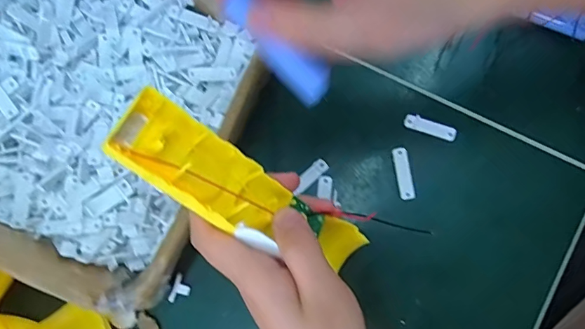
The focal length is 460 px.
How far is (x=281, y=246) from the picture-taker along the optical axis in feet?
0.78

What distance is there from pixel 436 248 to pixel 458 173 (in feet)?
0.19

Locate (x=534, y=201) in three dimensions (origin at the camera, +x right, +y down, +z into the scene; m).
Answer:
(0.176, 0.027, 0.337)

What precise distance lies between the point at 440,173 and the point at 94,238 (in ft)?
0.79

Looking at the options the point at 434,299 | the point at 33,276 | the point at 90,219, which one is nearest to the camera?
the point at 33,276

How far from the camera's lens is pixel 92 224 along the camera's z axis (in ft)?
0.96

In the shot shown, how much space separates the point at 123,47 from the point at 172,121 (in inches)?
5.06

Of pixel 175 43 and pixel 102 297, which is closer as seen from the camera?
pixel 102 297

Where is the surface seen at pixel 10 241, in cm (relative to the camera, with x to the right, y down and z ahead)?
(-17.4, 4.7, 28.7)

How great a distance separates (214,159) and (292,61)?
0.221ft

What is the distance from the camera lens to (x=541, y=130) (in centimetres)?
33.7

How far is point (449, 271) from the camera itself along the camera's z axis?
328mm

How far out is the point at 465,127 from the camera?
13.51 inches

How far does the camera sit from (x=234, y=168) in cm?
25.5

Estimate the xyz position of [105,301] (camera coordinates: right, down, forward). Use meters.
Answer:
(-0.107, 0.079, 0.266)

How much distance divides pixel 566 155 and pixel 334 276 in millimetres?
209

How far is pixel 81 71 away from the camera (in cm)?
33.1

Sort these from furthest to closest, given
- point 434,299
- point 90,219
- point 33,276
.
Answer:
point 434,299 → point 90,219 → point 33,276

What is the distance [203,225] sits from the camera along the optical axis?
24.2 centimetres

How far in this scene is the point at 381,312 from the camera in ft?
1.04

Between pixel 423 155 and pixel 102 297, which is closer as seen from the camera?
pixel 102 297

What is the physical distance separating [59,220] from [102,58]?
0.12 meters
